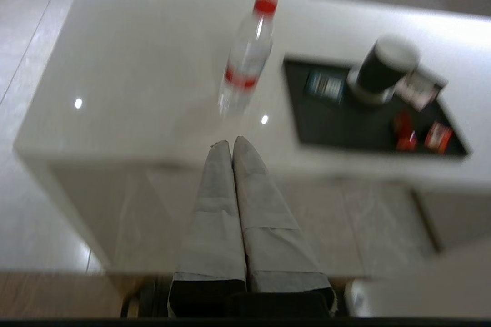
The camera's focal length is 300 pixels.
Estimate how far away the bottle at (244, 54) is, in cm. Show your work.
Actual span ≈ 6.0 cm
Edges: (230, 49), (265, 62)
Span in the image = √((265 - 230)² + (62 - 49)²) = 37 px
Distance = focal length · actual span / span in the image = 300 · 6.0 / 37 = 48.6 cm
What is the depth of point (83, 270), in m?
1.153
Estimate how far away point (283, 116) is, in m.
0.586
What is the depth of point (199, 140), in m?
0.529
